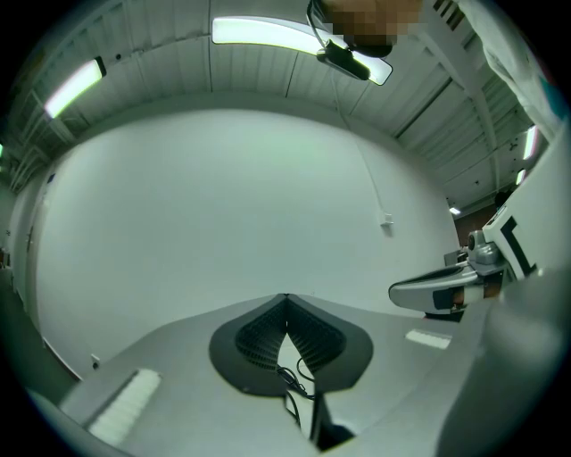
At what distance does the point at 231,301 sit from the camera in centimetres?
44.5

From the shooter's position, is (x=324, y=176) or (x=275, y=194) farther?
(x=324, y=176)

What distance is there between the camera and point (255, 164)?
653 millimetres

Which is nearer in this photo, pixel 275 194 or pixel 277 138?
pixel 275 194

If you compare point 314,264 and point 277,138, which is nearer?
point 314,264

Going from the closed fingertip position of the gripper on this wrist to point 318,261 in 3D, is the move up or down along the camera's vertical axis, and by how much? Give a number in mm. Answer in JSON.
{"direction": "down", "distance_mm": 93}

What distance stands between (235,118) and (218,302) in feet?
3.593

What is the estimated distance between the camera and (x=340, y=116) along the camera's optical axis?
3.477 ft

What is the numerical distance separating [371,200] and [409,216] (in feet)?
1.423

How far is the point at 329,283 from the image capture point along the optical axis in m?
0.542

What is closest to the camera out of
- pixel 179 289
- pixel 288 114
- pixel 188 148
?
pixel 179 289

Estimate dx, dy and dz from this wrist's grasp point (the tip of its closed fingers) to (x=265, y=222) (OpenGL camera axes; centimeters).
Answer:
(-9.2, 7.3, -45.8)

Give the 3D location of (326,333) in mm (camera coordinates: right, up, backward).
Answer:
(24, -61, -63)

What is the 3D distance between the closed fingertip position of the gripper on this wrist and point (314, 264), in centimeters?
47.2

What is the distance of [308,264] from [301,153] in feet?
2.087

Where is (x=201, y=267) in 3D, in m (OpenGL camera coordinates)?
(-0.323, -0.154, -0.458)

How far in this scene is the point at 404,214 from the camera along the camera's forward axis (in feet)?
2.637

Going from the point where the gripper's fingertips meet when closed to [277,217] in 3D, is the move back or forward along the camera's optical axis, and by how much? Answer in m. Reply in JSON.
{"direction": "forward", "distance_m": 0.477}

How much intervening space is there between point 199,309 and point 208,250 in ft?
0.755

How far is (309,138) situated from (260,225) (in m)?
0.700

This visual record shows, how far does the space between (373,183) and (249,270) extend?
3.089 ft

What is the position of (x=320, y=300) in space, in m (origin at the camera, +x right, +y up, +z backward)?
(0.148, -0.305, -0.511)

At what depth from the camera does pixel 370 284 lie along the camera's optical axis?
579 mm

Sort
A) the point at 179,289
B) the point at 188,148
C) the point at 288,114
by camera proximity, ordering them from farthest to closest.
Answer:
the point at 288,114 → the point at 188,148 → the point at 179,289

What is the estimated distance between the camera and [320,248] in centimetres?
58.3

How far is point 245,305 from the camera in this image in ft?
1.468

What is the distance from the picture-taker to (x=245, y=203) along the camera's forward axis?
1.889 ft
